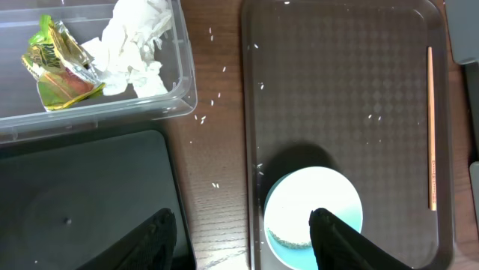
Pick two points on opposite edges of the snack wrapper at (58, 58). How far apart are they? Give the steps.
Real size ≈ 5.5 cm
Opposite edges: (32, 74), (80, 47)
Apparent size = √((80 − 32)² + (74 − 47)²) = 55 px
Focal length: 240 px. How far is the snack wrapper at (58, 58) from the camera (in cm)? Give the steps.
Distance = focal length × real size / apparent size = 240 × 5.5 / 55 = 24.0 cm
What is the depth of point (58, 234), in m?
0.271
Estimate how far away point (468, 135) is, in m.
0.371
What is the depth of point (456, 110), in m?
0.369
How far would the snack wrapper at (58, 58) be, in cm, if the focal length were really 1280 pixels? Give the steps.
Distance = focal length × real size / apparent size = 1280 × 5.5 / 55 = 128.0 cm
